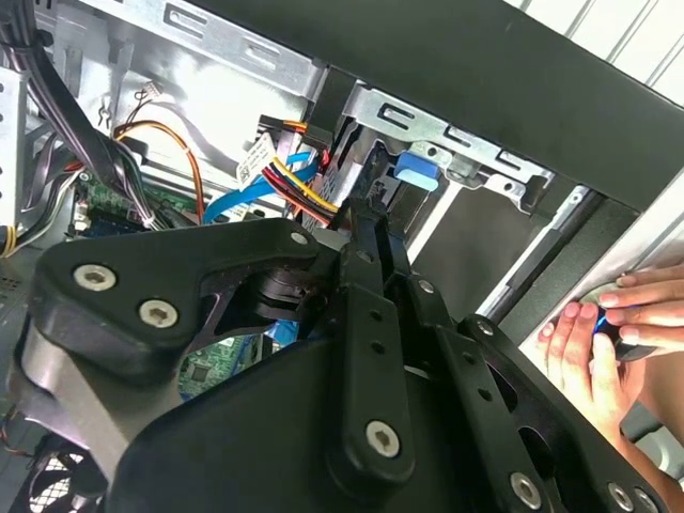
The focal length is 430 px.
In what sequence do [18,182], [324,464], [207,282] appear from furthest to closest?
[18,182]
[207,282]
[324,464]

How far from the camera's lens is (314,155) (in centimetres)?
22.7

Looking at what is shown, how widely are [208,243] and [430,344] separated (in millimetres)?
56

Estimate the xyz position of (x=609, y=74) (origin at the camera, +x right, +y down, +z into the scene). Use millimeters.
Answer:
(84, -56, 131)

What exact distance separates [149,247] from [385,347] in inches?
1.94

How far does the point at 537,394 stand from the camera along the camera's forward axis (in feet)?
0.33

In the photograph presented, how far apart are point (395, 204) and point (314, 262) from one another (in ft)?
0.24

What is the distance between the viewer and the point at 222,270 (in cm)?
8.7

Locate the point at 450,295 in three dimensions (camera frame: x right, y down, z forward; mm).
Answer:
(65, 24, 250)

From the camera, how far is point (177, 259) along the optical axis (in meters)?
0.08

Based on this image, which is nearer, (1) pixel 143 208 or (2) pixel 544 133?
(2) pixel 544 133

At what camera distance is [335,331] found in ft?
0.29

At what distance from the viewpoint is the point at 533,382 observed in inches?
3.99

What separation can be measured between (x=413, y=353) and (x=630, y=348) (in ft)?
1.24

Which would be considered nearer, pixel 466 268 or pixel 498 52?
pixel 498 52

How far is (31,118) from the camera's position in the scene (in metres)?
0.21

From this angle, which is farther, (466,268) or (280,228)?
(466,268)

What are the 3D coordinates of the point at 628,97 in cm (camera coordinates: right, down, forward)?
(9.4, -5.1, 13.6)

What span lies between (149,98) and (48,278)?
25.9 centimetres

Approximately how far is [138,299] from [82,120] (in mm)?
143

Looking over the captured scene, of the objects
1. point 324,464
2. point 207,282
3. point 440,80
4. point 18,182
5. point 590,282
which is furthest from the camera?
point 590,282

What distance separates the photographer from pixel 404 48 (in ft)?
0.41

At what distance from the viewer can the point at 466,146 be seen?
0.15m
